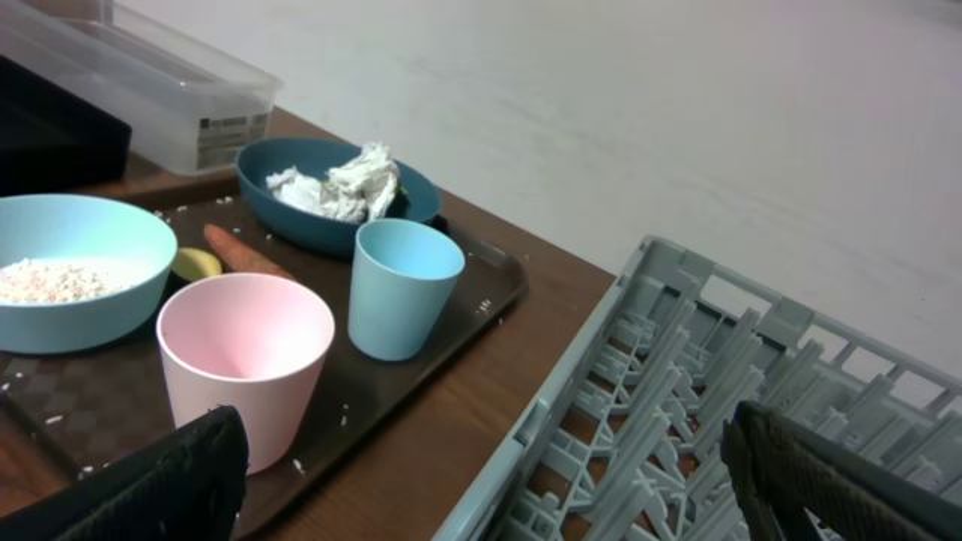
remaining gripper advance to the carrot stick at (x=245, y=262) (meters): 0.262
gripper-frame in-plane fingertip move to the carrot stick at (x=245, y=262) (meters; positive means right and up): (-0.175, -0.077)
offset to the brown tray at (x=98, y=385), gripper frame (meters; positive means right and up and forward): (-0.209, -0.098, 0.142)
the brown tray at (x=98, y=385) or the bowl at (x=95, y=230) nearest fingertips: brown tray
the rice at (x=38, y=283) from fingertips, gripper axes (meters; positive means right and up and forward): (-0.278, -0.064, 0.200)
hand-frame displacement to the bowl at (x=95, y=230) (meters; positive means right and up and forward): (-0.260, -0.042, 0.236)
